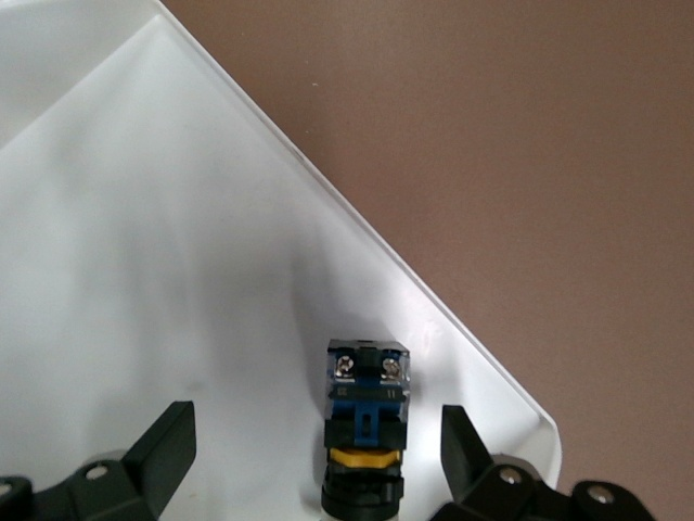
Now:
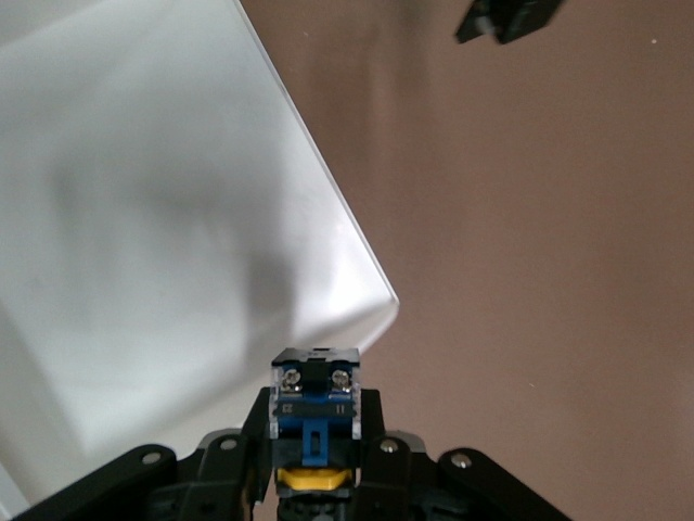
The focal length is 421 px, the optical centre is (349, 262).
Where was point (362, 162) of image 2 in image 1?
[430, 220]
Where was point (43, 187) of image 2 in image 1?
[7, 376]
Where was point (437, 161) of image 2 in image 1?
[531, 190]
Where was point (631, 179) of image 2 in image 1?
out of view
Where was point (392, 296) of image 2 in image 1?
[540, 417]
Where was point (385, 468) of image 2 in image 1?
on the gripper
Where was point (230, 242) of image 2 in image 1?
[274, 392]
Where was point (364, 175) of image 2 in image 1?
[437, 236]
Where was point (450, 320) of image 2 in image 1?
[618, 409]
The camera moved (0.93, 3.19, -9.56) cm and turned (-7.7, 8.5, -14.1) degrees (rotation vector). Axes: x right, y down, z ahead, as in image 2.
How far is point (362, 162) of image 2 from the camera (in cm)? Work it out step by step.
In image 1: (430, 220)
Lens distortion: small
Corrected for the turn = (430, 220) rotated by (7.7, -8.5, 14.1) degrees = (383, 177)
Parallax in x = 383 - 362 = 21 px
Pixels from centre = 383 - 349 = 34 px
Depth = (focal length × move right - pixels from centre × move ahead) / parallax = (421 × 0.93 - 34 × (-9.56)) / 21 = (391.53 - (-325.04)) / 21 = 716.57 / 21 = 34.1 cm
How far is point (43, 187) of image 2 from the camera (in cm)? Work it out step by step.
In image 1: (7, 376)
Lens distortion: small
Corrected for the turn = (7, 376) rotated by (7.7, -8.5, 14.1) degrees = (-119, 224)
Parallax in x = -119 - 43 = -162 px
Pixels from centre = -119 - 349 = -468 px
Depth = (focal length × move right - pixels from centre × move ahead) / parallax = (421 × 0.93 - (-468) × (-9.56)) / (-162) = (391.53 - 4474.08) / (-162) = -4082.55 / (-162) = 25.2 cm
